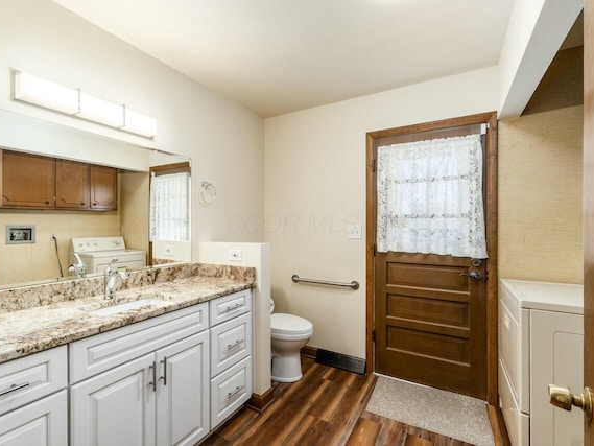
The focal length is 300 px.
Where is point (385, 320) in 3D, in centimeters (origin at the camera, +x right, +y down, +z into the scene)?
(75, 82, 259)

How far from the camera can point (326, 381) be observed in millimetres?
2480

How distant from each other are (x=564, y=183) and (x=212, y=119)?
2.56 meters

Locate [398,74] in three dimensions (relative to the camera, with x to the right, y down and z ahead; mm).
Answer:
(766, -1124, 2326)

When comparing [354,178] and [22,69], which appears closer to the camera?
[22,69]

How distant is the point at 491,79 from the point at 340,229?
1.57 meters

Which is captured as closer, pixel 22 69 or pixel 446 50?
pixel 22 69

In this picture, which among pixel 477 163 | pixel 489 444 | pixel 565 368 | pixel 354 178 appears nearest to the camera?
pixel 565 368

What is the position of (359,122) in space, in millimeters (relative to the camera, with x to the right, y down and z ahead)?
(549, -883, 2695)

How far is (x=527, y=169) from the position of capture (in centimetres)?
207

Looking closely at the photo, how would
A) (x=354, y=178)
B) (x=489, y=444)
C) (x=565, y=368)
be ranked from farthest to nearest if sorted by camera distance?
(x=354, y=178), (x=489, y=444), (x=565, y=368)

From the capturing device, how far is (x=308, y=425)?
1938 millimetres

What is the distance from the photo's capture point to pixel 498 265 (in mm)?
2165

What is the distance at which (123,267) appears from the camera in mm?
1934

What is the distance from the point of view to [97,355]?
1232mm

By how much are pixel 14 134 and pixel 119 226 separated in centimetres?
69

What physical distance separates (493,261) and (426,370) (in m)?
0.99

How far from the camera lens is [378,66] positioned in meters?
2.21

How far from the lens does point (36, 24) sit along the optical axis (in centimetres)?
150

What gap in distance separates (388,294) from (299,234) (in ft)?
3.25

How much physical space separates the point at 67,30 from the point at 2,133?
0.67 metres

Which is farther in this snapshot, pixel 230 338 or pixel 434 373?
pixel 434 373

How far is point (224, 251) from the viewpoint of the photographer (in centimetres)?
227
